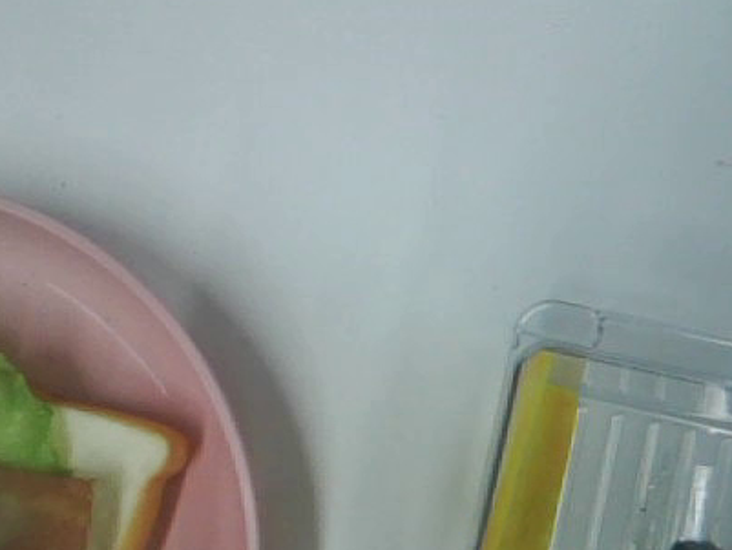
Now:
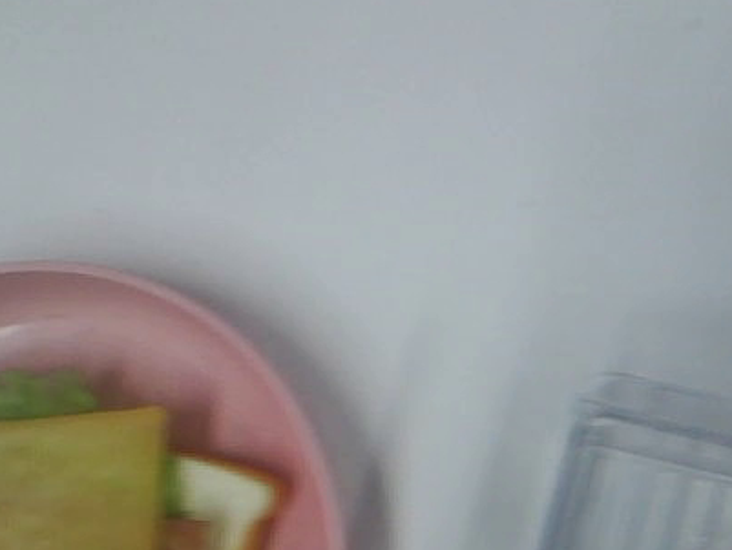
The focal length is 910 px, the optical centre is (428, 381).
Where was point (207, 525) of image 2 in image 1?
[96, 484]
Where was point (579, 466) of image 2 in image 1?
[524, 409]
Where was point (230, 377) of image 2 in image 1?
[120, 313]
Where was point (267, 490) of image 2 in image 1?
[166, 444]
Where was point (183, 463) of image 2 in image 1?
[65, 413]
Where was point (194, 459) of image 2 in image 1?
[78, 409]
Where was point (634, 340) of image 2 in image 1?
[582, 268]
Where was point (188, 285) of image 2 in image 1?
[69, 211]
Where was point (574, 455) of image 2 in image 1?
[518, 397]
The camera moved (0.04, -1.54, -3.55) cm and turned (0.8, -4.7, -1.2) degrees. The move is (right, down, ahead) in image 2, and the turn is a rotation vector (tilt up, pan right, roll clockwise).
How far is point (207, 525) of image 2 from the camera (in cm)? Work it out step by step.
In image 1: (96, 484)
Lens distortion: small
Without the rotation = (96, 484) rotated by (-0.8, 4.7, 1.2) degrees = (176, 488)
Disparity in y = 488 - 525 = -37 px
Pixels from centre = 488 - 381 = 107 px
Depth = (focal length * move down - pixels from centre * move ahead) / disparity = (910 * (-1.54) - 107 * (-3.55)) / (-37) = (-1401.4 - (-379.85)) / (-37) = -1021.55 / (-37) = 27.6 cm
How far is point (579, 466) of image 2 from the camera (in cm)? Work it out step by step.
In image 1: (524, 409)
Lens distortion: small
Without the rotation = (524, 409) rotated by (-0.8, 4.7, 1.2) degrees = (600, 425)
Disparity in y = 425 - 466 = -41 px
Pixels from centre = 425 - 381 = 44 px
Depth = (focal length * move down - pixels from centre * move ahead) / disparity = (910 * (-1.54) - 44 * (-3.55)) / (-41) = (-1401.4 - (-156.2)) / (-41) = -1245.2 / (-41) = 30.4 cm
